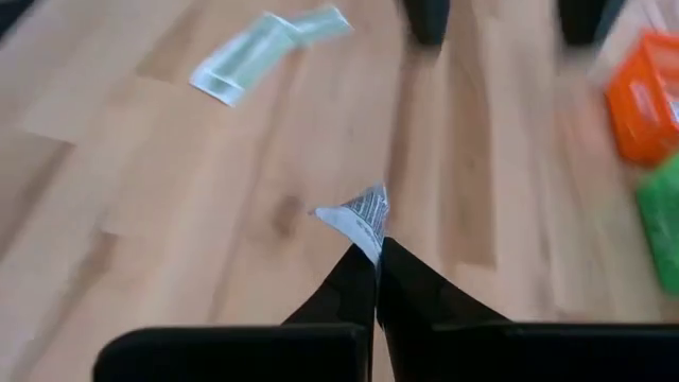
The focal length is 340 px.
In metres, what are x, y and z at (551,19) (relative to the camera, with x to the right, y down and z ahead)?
(0.231, -0.193, 0.383)

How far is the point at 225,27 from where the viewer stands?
306mm

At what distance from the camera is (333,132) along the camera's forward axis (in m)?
0.27

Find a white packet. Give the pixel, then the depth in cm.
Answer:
(359, 213), 10.5 cm

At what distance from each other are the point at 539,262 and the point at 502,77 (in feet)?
0.59

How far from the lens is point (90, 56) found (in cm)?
27.1

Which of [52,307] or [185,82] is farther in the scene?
[185,82]

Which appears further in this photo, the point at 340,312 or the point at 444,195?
the point at 444,195

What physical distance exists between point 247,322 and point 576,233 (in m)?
0.25

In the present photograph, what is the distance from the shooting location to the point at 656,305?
9.76 inches

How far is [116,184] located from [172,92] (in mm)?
84

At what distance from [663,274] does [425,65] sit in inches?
9.85

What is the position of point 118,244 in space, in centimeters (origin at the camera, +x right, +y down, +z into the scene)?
(-14.3, 3.4, 21.3)

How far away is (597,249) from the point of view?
0.26 meters

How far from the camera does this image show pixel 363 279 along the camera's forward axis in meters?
0.07

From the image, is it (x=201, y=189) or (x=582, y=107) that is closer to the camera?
(x=201, y=189)

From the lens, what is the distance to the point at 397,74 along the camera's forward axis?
311 mm

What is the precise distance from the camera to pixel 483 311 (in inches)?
2.43
